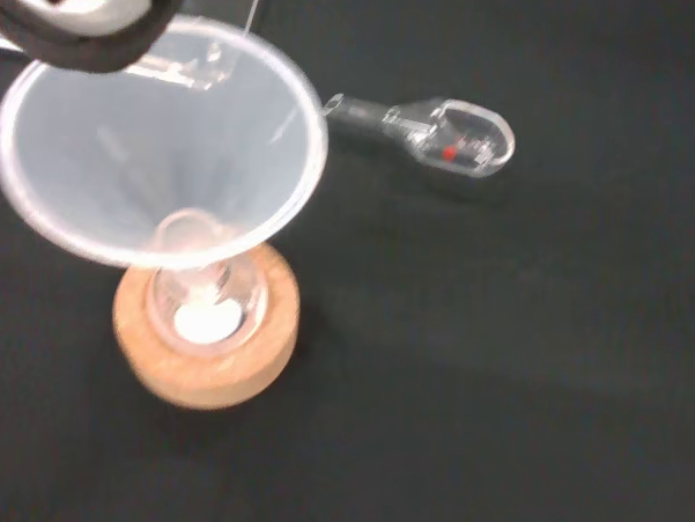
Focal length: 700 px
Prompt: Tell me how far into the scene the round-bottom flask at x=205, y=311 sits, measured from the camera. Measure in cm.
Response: About 29.6 cm

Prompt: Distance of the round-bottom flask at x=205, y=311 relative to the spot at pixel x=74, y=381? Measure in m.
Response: About 0.073 m

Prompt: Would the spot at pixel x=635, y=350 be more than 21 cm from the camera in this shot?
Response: Yes

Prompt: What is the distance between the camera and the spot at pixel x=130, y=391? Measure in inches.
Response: About 12.5 in

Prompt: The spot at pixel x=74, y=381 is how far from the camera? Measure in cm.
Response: About 31.8 cm

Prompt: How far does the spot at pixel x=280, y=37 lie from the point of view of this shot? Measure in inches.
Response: About 16.7 in

